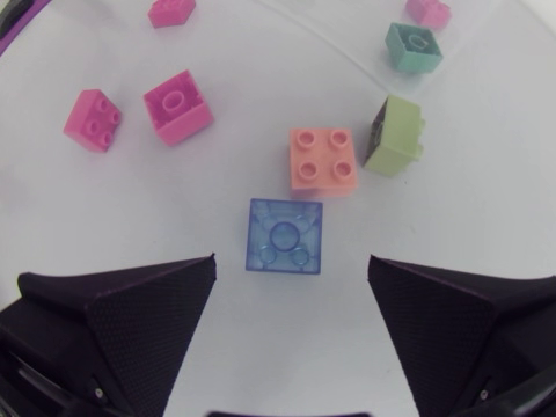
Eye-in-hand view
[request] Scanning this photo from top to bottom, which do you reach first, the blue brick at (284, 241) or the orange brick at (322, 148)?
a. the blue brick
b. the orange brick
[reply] b
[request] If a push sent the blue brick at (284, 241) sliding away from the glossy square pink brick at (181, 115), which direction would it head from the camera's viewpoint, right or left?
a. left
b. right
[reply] b
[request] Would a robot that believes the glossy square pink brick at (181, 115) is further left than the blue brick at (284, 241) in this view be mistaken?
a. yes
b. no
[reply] b
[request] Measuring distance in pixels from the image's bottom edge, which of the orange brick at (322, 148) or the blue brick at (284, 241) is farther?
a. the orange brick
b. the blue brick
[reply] a
